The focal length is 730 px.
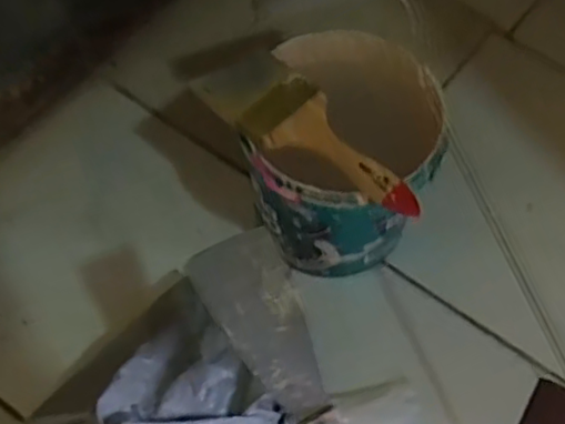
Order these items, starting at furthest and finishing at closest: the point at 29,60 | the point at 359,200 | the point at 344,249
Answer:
the point at 29,60, the point at 344,249, the point at 359,200

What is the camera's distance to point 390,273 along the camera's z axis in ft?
2.277

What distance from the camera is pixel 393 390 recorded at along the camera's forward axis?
62.3cm

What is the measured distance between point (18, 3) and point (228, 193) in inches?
10.04

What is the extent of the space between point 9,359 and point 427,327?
14.71 inches

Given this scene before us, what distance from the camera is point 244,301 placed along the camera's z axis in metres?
0.392

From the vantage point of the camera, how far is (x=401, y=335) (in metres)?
0.665

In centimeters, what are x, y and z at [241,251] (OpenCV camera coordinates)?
(-2.2, 2.2, 40.4)

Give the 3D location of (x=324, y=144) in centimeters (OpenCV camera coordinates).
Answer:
(3.1, -5.0, 54.6)

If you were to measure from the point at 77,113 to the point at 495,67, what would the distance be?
1.505 ft

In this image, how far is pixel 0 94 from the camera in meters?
0.722

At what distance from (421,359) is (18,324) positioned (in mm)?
366

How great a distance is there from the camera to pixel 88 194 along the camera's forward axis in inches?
29.96

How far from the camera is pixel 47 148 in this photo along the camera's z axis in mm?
778

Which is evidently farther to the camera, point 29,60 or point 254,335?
point 29,60

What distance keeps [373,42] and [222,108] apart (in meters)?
0.147

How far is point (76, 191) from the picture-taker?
762 mm

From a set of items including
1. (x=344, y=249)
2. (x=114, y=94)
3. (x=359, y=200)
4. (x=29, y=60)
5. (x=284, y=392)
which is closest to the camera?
(x=284, y=392)

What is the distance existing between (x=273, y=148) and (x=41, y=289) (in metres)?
0.290

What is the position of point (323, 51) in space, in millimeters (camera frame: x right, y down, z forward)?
(36, -139, 638)

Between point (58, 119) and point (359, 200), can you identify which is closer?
point (359, 200)

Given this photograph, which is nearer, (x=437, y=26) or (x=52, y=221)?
(x=52, y=221)

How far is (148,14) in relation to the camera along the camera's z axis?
32.43 inches
